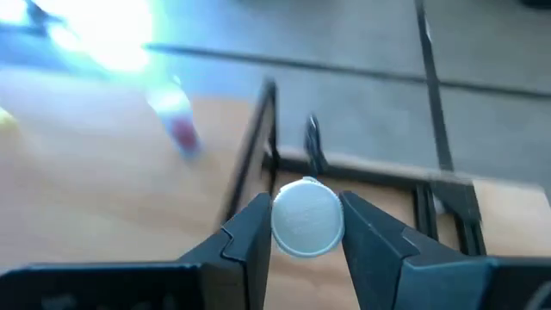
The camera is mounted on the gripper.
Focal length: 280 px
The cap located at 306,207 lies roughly 13 millimeters from the fingertips.
